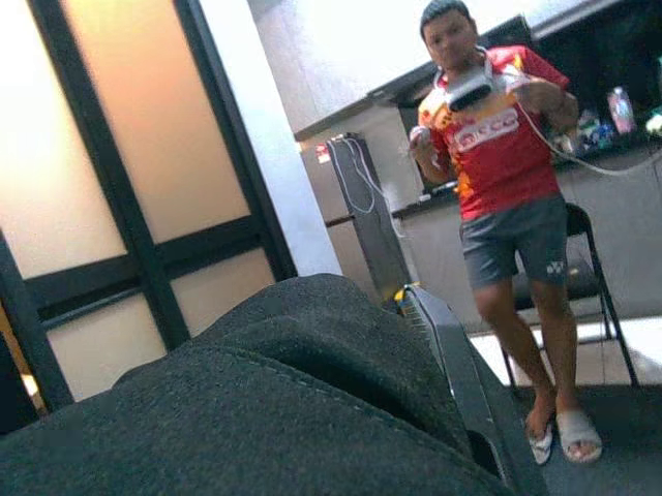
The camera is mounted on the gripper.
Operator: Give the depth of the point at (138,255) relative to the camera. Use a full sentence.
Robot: The point at (138,255) appears at a camera distance of 93.7 centimeters.
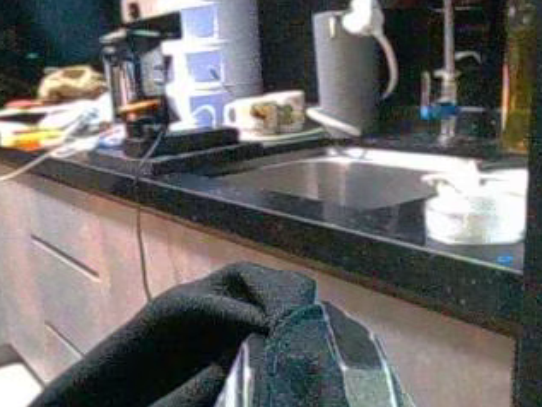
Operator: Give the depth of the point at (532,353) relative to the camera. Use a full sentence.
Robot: The point at (532,353) appears at a camera distance of 49.7 centimeters.
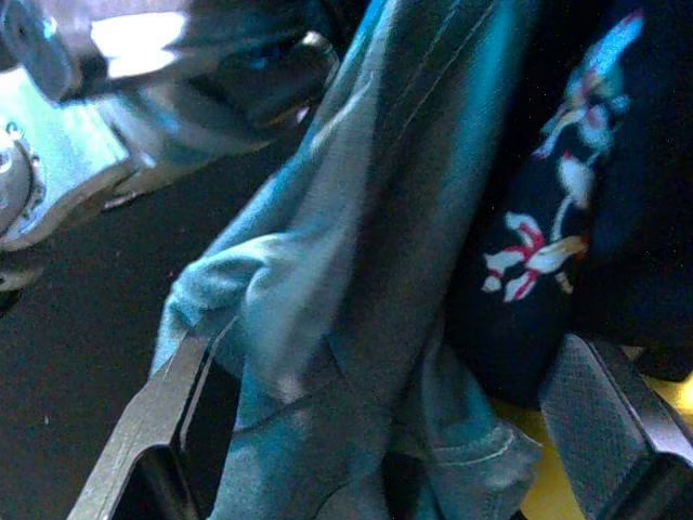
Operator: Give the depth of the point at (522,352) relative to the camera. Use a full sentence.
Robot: The point at (522,352) appears at a camera distance of 9.3 centimeters.
